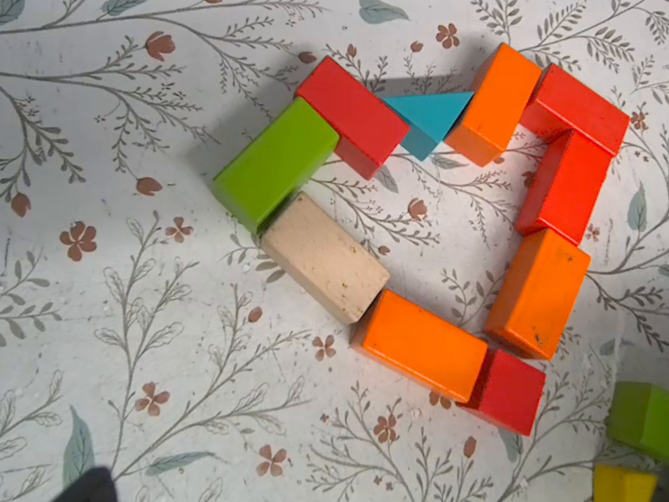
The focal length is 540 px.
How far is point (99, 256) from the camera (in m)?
0.263
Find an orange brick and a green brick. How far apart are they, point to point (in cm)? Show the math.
Orange brick: at (530, 315), depth ≈ 28.1 cm
Green brick: at (659, 423), depth ≈ 28.4 cm
Gap across the image ≈ 8.7 cm
Depth gap = 28.4 - 28.1 = 0.3 cm
Distance = sqrt(gap across the image^2 + depth gap^2) = sqrt(8.7^2 + 0.3^2) = 8.7 cm
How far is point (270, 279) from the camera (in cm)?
28.0
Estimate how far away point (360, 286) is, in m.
0.263
